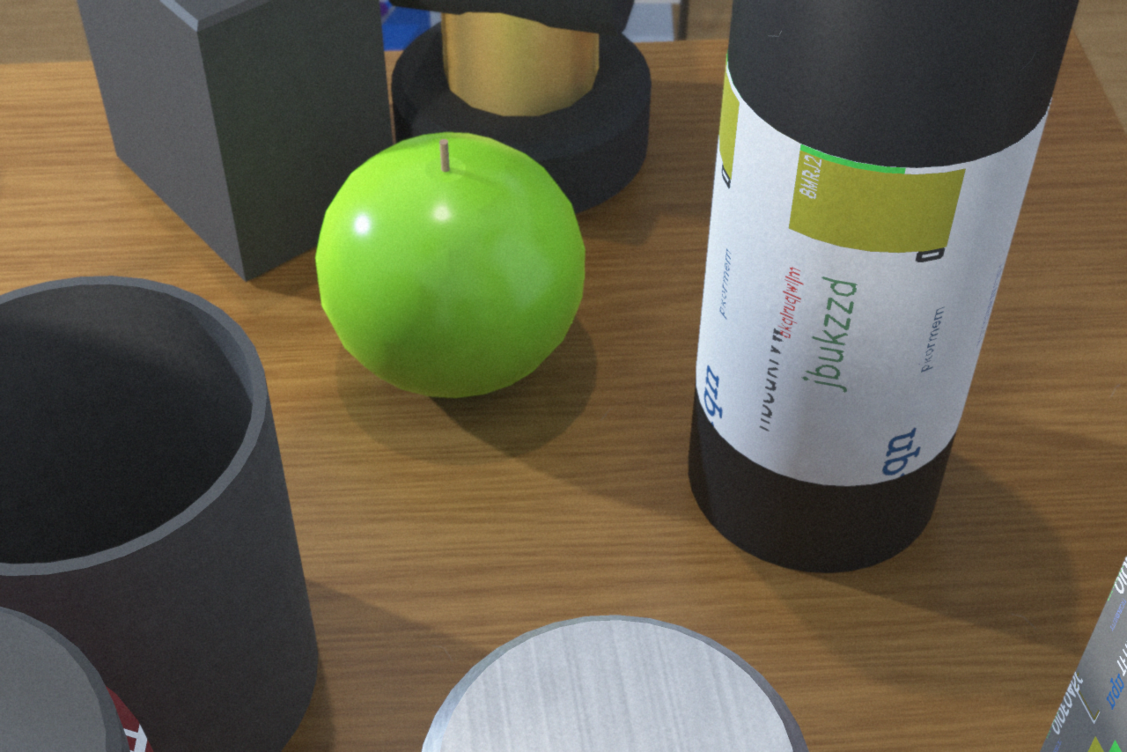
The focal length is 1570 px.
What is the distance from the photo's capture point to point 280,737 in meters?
0.409

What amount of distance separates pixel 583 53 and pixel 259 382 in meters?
0.225

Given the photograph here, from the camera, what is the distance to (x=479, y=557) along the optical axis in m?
0.456

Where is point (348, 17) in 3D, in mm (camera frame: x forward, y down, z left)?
(495, -113, 68)

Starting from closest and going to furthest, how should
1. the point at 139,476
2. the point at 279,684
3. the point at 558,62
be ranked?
1. the point at 279,684
2. the point at 139,476
3. the point at 558,62

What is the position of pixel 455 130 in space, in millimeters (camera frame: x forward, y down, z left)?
(537, -84, 37)

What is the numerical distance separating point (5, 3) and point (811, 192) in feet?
6.845

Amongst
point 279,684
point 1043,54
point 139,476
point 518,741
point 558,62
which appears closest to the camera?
point 518,741

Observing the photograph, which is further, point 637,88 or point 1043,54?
point 637,88

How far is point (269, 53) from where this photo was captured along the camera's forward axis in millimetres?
482

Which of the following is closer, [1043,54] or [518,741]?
[518,741]

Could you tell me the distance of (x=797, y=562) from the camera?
0.451 metres

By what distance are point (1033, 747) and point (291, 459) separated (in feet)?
0.755

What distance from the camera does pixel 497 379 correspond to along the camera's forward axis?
47.1 cm

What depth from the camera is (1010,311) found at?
528mm

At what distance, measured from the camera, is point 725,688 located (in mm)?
299

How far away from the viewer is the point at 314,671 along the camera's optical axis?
0.425m

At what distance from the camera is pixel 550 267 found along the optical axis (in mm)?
459

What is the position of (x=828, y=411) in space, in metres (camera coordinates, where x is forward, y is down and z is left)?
(0.403, 0.009, -0.068)

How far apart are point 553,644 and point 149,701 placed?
0.365 ft

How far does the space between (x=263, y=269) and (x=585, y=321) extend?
0.366 feet

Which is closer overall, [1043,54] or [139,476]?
[1043,54]

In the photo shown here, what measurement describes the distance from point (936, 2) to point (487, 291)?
17.2 cm
